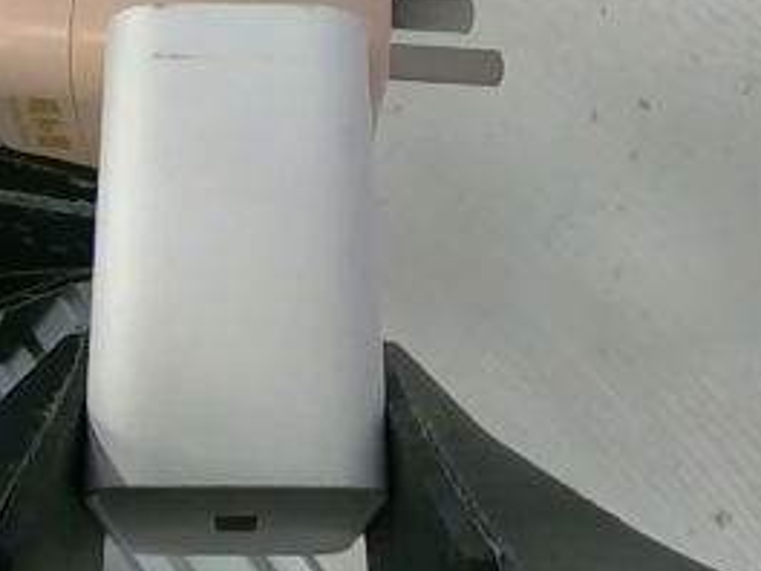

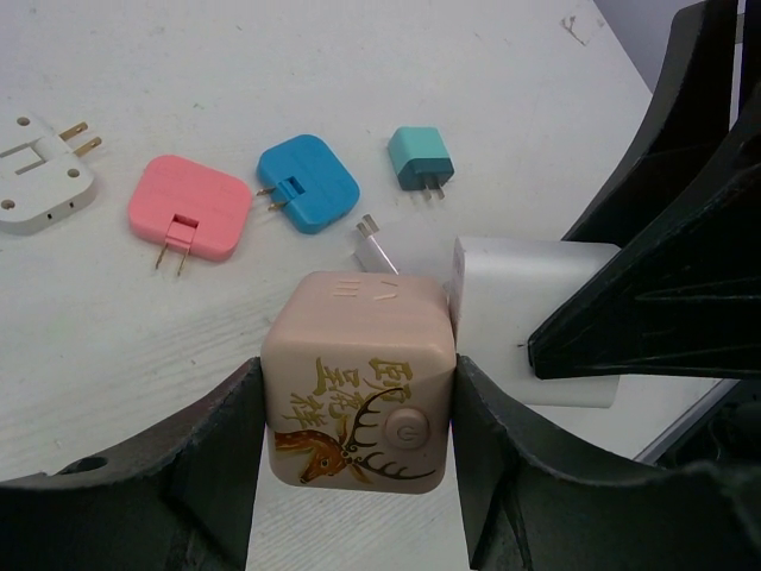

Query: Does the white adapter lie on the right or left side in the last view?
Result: left
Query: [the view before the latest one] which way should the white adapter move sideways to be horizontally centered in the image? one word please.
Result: right
